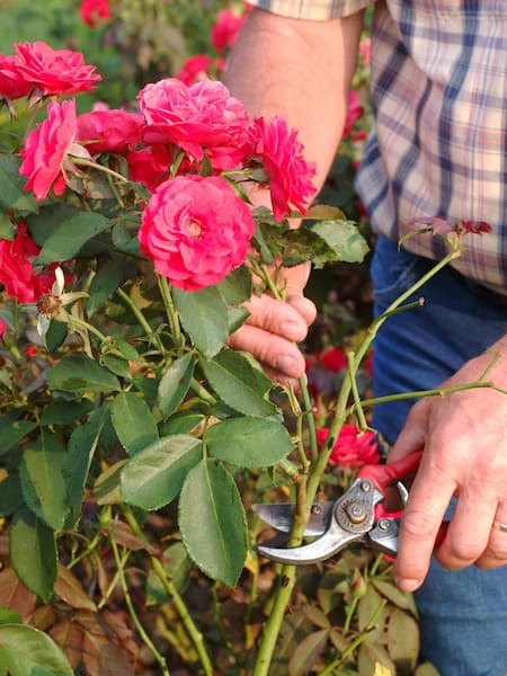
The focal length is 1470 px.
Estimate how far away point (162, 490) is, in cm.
85.3
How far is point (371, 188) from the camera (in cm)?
135.3
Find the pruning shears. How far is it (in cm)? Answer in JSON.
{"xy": [343, 517], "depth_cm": 101.1}
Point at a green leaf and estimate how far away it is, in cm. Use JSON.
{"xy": [213, 522], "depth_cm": 85.6}
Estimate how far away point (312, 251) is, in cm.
94.8
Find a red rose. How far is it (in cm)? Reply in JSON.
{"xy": [195, 230], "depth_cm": 84.4}
